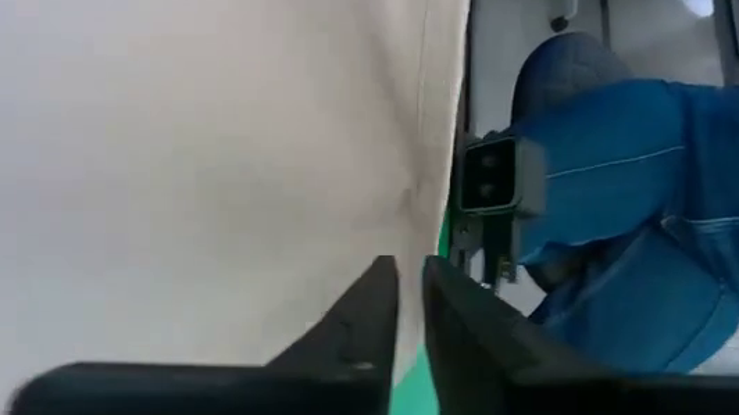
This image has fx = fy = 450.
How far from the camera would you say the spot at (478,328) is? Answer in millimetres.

69 mm.

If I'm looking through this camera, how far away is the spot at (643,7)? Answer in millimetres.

2226 mm.

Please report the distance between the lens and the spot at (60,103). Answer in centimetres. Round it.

17 cm.

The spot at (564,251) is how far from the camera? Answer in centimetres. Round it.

68 cm.

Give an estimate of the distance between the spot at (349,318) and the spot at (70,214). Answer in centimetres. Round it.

15 cm.

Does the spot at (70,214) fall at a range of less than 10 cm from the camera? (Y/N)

N.

